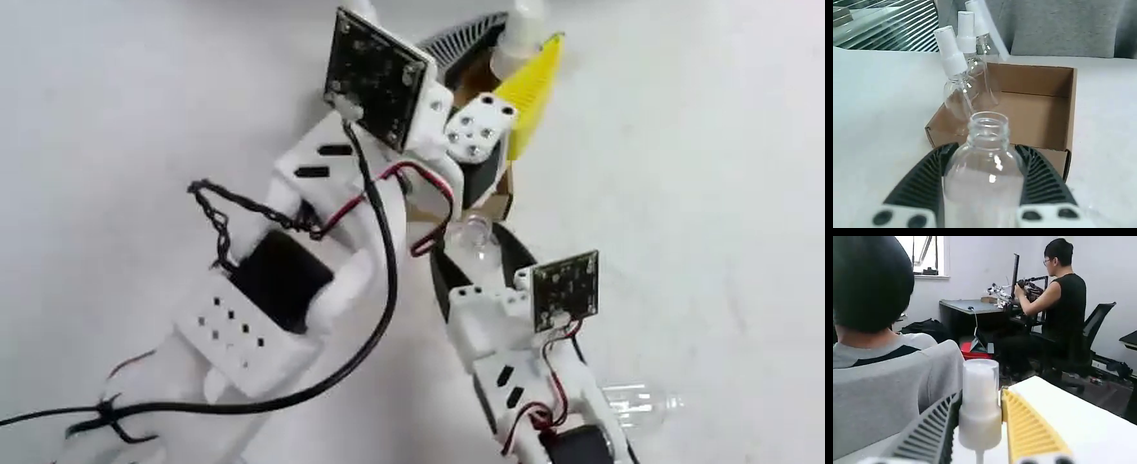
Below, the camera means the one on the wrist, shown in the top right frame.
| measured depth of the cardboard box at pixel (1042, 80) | 33 centimeters |
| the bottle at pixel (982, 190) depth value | 11 centimeters |
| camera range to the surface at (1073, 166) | 24 centimeters |
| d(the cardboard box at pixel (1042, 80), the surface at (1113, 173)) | 16 centimeters |
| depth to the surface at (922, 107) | 36 centimeters |
